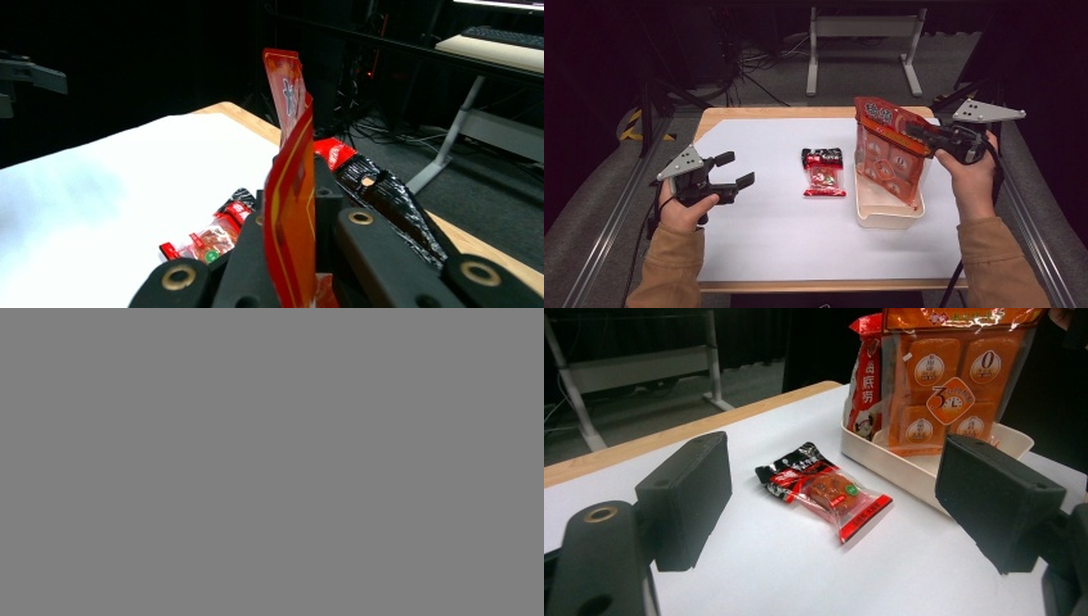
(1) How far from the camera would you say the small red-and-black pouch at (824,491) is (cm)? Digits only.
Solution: 34.2
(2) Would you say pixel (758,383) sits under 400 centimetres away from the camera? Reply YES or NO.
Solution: YES.
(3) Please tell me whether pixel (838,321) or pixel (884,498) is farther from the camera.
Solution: pixel (838,321)
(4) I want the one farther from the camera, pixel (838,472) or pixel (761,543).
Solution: pixel (838,472)
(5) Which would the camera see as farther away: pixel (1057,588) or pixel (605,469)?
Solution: pixel (605,469)
